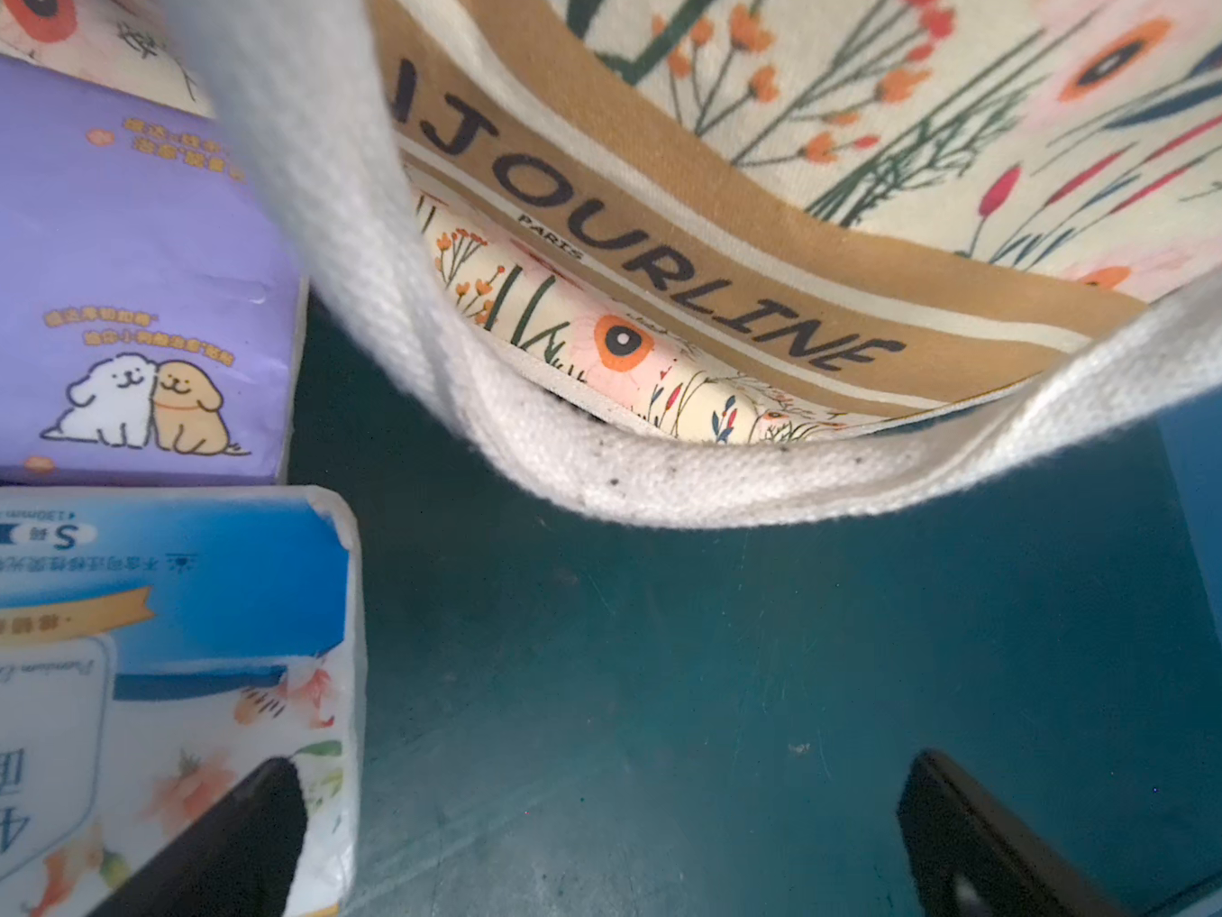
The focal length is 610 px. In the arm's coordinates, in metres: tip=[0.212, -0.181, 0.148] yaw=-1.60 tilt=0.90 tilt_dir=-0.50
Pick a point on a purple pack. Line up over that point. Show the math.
Purple pack: at (13, 257)
Where the gripper would land: (411, 662)
Offset right in the image ≈ -0.108 m
Offset up in the image ≈ 0.087 m
Image right, in the arm's axes = (cos(yaw), sin(yaw)) = (cos(-1.60), sin(-1.60)) = (-0.029, -1.000)
Image up, in the arm's axes = (-sin(yaw), cos(yaw)) = (1.000, -0.029)
Move = offset right × image right + offset up × image up = -0.108 × (-0.029, -1.000) + 0.087 × (1.000, -0.029) = (0.090, 0.105) m
Goal = tip + move = (0.212, -0.181) + (0.090, 0.105) = (0.302, -0.076) m
Length of the move = √(0.090² + 0.105²) = 0.138 m
Lined up to begin with (within 0.02 m)? 0.138 ≥ 0.02, so no
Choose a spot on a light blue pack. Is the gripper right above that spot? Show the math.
Light blue pack: at (30, 660)
Where the gripper would land: (411, 662)
Offset right in the image ≈ -0.086 m
Offset up in the image ≈ 0.009 m
Image right, in the arm's axes = (cos(yaw), sin(yaw)) = (cos(-1.60), sin(-1.60)) = (-0.029, -1.000)
Image up, in the arm's axes = (-sin(yaw), cos(yaw)) = (1.000, -0.029)
Move = offset right × image right + offset up × image up = -0.086 × (-0.029, -1.000) + 0.009 × (1.000, -0.029) = (0.011, 0.086) m
Goal = tip + move = (0.212, -0.181) + (0.011, 0.086) = (0.223, -0.095) m
Length of the move = √(0.011² + 0.086²) = 0.087 m
Lined up (within 0.02 m)? 0.087 ≥ 0.02, so no
